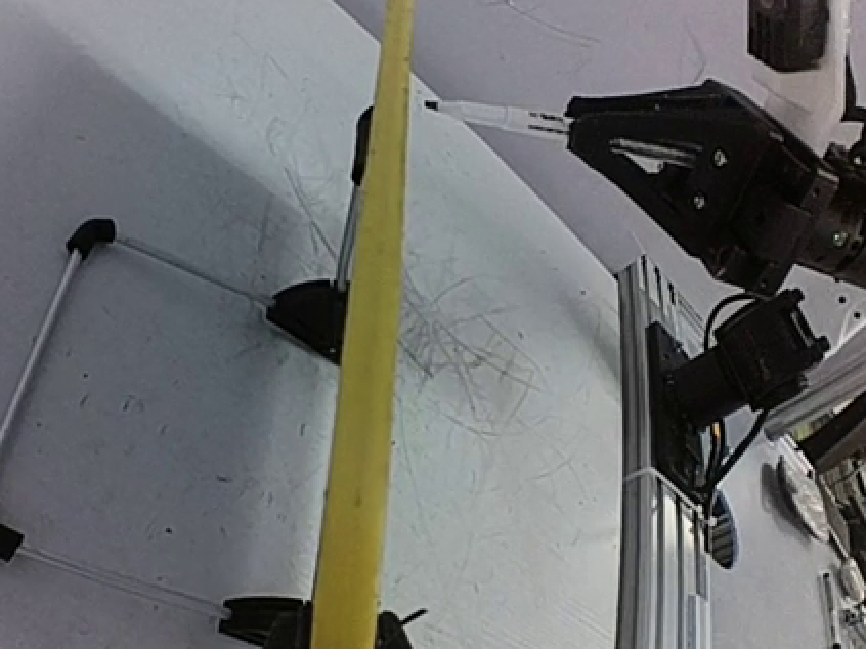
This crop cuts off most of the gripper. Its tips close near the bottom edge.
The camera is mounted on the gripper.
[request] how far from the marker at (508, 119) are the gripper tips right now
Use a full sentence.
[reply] The distance separating the marker at (508, 119) from the fingertips is 22.9 cm.
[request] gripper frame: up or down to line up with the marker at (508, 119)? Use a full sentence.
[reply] For pointing at the marker at (508, 119), the required vertical shift in the gripper frame is up.
